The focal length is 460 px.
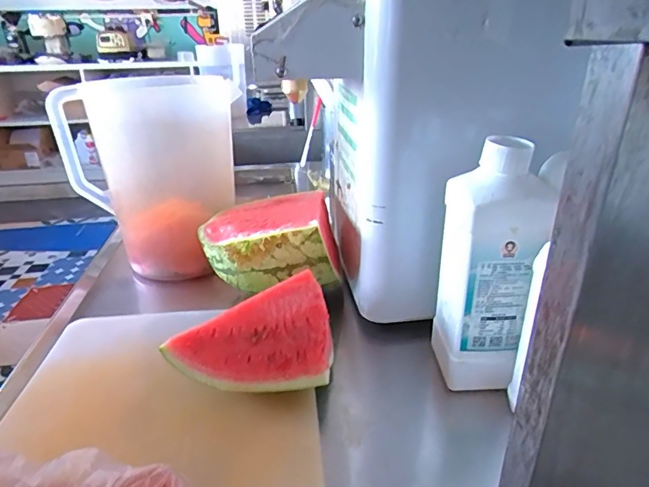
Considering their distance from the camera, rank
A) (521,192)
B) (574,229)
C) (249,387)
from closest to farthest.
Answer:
(574,229) < (521,192) < (249,387)

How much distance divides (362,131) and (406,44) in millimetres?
212

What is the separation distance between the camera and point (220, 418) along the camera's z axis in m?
0.430

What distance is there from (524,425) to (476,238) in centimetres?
15.6

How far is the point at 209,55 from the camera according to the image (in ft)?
6.642

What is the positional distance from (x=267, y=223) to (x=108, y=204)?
10.42 inches

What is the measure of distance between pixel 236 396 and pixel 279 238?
0.171 metres

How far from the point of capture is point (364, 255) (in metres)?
0.523

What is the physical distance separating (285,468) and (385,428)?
235mm

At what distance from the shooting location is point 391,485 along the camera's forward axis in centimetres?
56.5

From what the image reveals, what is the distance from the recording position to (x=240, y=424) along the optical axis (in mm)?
423

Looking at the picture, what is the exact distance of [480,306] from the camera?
0.405m

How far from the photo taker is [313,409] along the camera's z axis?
1.381ft

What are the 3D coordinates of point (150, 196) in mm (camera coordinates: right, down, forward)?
(-241, -66, 633)

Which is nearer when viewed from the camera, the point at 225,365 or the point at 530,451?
the point at 530,451

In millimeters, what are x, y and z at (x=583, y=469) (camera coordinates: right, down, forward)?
(216, 189, 381)

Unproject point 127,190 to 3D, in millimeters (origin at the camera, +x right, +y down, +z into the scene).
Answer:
(-267, -71, 618)

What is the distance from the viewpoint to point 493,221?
0.371 meters

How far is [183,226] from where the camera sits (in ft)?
2.175

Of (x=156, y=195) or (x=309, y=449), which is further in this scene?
(x=156, y=195)

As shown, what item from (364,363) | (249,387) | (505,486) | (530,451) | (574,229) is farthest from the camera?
(364,363)

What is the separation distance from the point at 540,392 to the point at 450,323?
0.182 m

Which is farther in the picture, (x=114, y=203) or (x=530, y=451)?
(x=114, y=203)
